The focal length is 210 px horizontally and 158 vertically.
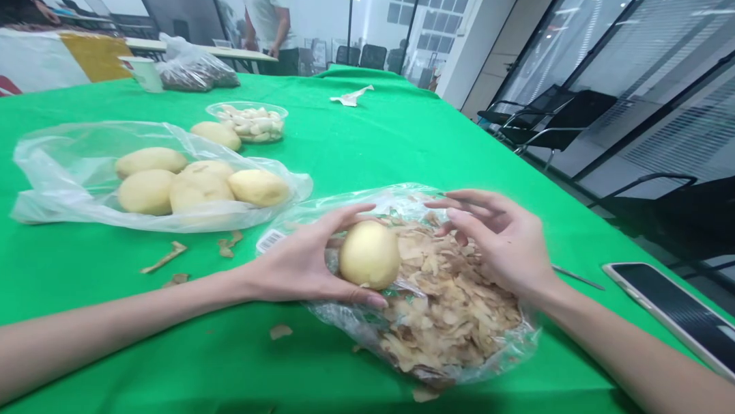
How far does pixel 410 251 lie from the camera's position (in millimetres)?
234

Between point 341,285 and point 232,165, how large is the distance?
0.876 ft

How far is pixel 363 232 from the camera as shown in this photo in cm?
18.6

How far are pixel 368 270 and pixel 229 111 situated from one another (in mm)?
495

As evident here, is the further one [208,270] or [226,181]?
[226,181]

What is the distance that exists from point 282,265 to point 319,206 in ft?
0.381

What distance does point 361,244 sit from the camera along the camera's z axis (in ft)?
0.567

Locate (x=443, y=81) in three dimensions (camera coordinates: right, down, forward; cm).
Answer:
(138.9, -303.8, 407.7)

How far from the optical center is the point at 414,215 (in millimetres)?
303

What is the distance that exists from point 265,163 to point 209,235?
0.444 feet

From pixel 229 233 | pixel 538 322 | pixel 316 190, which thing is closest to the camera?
pixel 538 322

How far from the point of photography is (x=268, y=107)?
47.6 cm

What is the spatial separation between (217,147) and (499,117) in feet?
9.267

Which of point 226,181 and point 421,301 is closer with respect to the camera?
point 421,301

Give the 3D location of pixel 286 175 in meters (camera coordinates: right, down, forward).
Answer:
(-0.110, -0.056, 0.298)

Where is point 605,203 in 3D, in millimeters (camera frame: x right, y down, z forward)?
(1472, -27, 1288)

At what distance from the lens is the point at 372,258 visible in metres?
0.164

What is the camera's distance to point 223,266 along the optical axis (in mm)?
207

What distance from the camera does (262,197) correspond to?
258 millimetres

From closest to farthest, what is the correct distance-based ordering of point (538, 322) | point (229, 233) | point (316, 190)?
point (538, 322), point (229, 233), point (316, 190)

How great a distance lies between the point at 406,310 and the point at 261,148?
44.7 centimetres

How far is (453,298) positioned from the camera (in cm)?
19.8
